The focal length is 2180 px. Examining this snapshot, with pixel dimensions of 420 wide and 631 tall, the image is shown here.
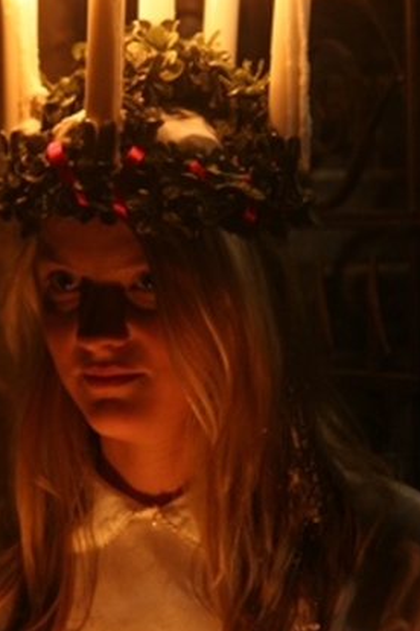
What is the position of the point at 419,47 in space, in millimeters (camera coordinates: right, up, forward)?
(299, 383, 3122)

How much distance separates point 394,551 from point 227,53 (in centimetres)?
60

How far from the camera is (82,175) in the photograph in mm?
2367

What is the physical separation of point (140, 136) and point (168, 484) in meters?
0.44

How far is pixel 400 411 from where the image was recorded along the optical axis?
374 centimetres

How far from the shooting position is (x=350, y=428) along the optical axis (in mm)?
2592

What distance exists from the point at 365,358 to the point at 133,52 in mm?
1223

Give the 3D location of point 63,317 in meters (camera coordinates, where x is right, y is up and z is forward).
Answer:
(-0.17, 0.00, 2.45)

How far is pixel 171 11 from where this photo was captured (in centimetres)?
250

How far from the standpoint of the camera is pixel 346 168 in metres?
3.67

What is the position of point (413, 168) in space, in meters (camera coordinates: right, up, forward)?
(0.29, 0.21, 3.12)

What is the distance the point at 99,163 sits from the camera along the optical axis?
92.9 inches

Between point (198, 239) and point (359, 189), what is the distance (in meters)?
1.55

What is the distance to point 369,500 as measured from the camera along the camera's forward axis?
2449mm

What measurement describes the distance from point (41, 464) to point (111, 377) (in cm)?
23

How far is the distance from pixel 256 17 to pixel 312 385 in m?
1.05

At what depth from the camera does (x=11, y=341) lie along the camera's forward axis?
2647 millimetres

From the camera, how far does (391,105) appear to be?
397 cm
